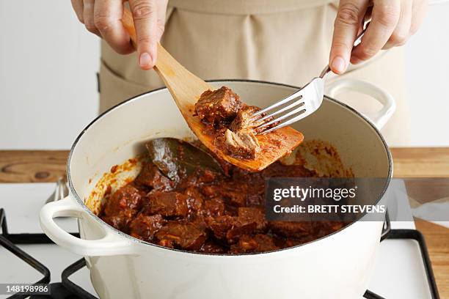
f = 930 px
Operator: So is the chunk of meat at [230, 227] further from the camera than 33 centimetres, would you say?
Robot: Yes
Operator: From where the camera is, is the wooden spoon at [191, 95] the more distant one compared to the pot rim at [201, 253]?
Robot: Yes
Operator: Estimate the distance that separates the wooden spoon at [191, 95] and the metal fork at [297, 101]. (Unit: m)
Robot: Approx. 0.100 metres
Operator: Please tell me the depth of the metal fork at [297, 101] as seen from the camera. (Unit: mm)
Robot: Approx. 708 millimetres
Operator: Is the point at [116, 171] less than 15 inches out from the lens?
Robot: No
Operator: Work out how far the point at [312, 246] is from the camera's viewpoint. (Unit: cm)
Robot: Approx. 63.4 centimetres
